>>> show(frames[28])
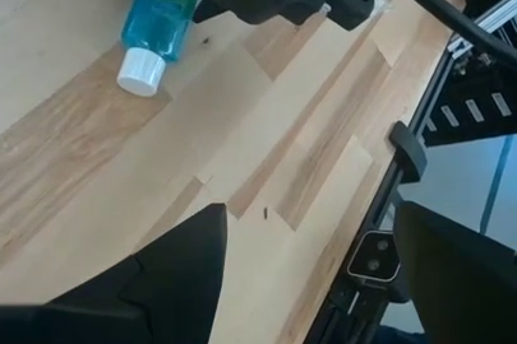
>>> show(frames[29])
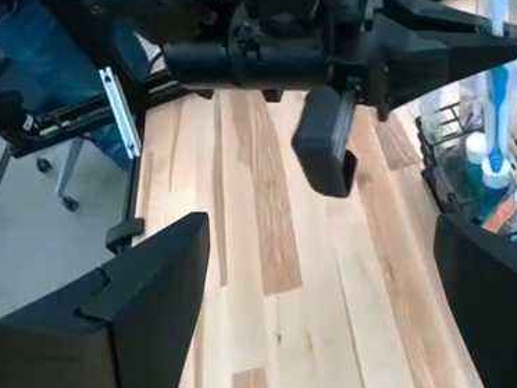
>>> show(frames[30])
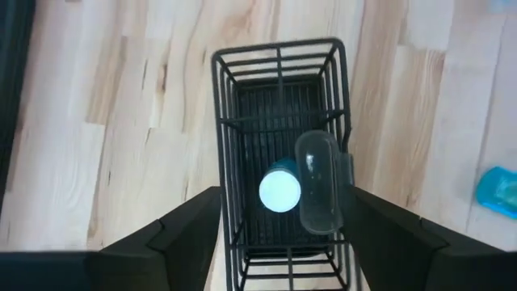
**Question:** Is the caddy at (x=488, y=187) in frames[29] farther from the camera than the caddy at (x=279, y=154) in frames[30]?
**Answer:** Yes

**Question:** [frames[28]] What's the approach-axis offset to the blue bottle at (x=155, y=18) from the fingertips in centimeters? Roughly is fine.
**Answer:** 16 centimetres

